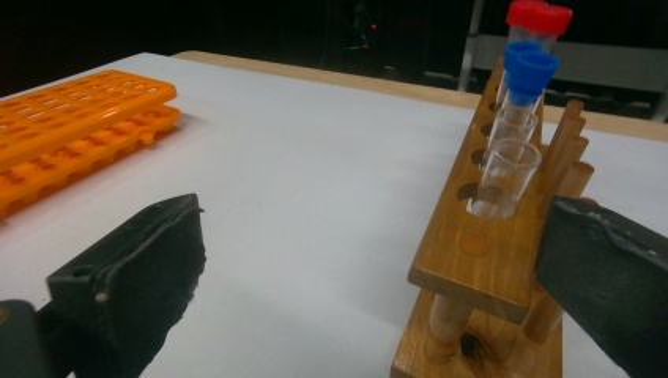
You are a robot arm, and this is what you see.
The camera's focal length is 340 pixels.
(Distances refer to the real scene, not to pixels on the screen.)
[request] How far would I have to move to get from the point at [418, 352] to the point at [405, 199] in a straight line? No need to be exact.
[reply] Approx. 13cm
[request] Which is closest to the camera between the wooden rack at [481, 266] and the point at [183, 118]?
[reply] The wooden rack at [481, 266]
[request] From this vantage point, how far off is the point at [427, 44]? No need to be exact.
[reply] Approx. 159cm
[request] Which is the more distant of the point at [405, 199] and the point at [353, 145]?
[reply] The point at [353, 145]
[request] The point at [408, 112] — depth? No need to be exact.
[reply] Approx. 39cm
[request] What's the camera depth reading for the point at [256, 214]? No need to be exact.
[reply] Approx. 26cm
